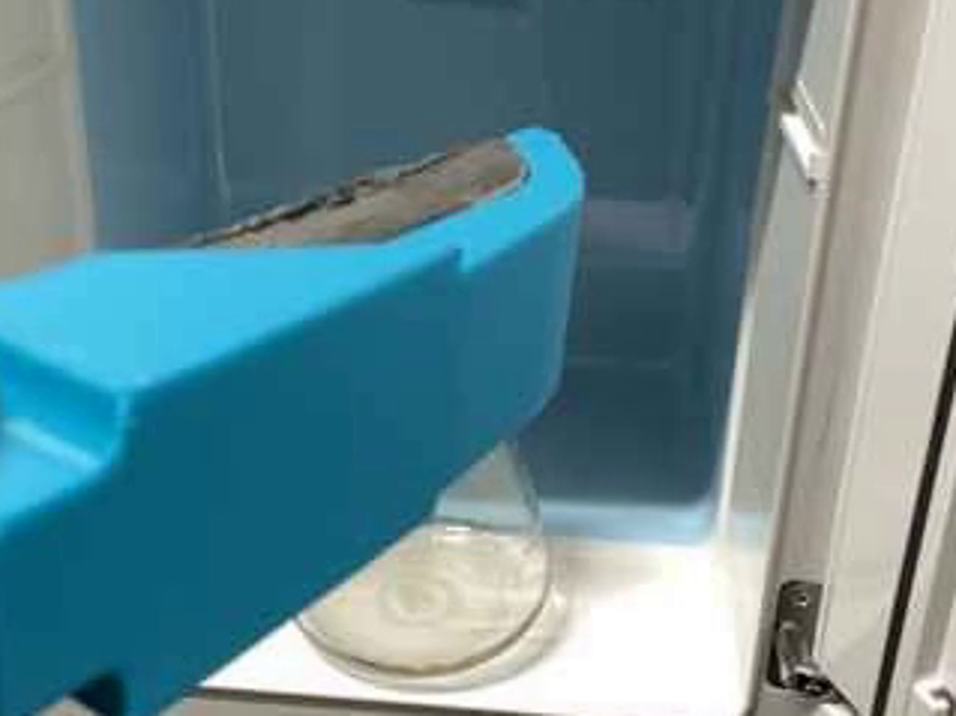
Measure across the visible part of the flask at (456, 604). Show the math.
Physical size ≈ 6.9 cm
Edge pixels: (369, 679), (542, 531)
Apparent size = √((542 − 369)² + (679 − 531)²) = 228 px
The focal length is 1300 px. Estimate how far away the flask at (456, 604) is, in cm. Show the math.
Depth = focal length × physical size ÷ apparent size = 1300 × 6.9 ÷ 228 = 39.3 cm
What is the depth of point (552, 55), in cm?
48.3
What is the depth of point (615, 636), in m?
0.390
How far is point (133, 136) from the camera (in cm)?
42.5
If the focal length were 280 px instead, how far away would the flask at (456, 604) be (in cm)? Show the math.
Depth = focal length × physical size ÷ apparent size = 280 × 6.9 ÷ 228 = 8.5 cm
